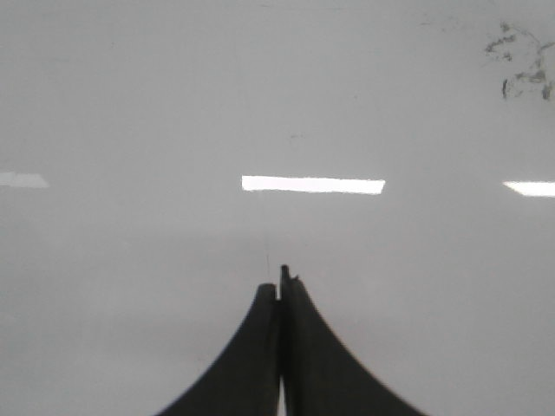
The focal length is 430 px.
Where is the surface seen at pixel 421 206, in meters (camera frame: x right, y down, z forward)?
(0.108, 0.006, 0.314)

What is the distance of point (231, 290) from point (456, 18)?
266 mm

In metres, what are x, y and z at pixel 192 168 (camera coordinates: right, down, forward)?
(-0.062, -0.022, 0.320)

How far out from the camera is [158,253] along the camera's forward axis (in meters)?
0.315

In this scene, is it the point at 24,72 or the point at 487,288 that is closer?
the point at 487,288

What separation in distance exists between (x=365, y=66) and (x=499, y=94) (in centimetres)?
10.1

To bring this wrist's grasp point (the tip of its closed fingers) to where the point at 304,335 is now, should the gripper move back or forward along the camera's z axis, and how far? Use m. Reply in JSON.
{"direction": "back", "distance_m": 0.032}

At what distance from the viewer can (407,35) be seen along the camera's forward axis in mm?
327

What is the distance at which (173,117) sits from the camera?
324 millimetres

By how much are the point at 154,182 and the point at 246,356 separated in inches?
10.21

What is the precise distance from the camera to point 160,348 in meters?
0.309

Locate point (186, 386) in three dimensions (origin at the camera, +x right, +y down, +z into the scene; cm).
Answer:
(-6.3, 13.4, 30.5)

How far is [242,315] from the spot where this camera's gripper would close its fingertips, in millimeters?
202

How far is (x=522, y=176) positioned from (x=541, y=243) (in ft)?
0.163

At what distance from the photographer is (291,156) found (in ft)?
1.051

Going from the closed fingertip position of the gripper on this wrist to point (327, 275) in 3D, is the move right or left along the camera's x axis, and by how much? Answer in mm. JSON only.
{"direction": "right", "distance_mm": 35}

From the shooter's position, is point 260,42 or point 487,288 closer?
point 487,288

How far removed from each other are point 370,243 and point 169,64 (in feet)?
0.663

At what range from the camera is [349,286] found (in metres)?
0.309

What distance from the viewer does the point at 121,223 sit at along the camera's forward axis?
0.317 metres

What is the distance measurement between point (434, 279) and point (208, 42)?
0.243 metres

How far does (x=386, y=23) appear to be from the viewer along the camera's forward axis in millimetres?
327

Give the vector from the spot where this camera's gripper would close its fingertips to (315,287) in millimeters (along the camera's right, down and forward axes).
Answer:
(26, 33, 193)

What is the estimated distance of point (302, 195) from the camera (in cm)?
31.7
